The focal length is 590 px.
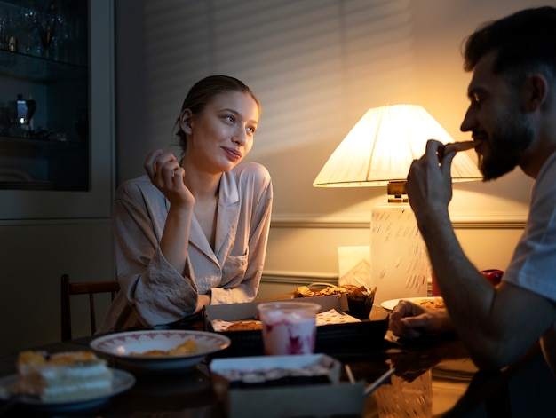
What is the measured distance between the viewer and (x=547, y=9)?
3.98 feet

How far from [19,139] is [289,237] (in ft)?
4.17

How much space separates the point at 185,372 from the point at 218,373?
217 millimetres

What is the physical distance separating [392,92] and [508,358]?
1.26 metres

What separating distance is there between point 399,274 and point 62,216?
163 cm

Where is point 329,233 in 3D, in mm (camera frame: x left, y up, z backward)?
(-193, -94, -2229)

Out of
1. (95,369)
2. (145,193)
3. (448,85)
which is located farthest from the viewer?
(448,85)

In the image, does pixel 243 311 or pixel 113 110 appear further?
pixel 113 110

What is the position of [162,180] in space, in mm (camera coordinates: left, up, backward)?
(289, 71, -1467)

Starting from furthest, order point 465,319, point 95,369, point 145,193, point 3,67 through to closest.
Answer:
point 3,67, point 145,193, point 465,319, point 95,369

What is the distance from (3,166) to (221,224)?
4.10 feet

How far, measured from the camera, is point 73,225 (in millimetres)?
2689

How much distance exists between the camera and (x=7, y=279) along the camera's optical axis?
8.05 ft

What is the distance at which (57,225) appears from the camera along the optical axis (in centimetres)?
262

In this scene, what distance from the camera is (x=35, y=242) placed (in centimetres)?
255

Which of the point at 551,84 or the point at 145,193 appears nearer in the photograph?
the point at 551,84

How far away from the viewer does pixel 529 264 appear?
0.98 metres

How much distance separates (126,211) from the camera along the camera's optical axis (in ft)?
5.44

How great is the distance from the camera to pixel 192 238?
1.67 meters

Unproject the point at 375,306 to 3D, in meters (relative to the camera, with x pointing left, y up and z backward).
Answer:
(-0.27, -0.27, -1.61)

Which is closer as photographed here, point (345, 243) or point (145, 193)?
point (145, 193)

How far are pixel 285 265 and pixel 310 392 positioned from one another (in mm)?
1661

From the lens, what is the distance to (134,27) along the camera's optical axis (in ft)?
9.32
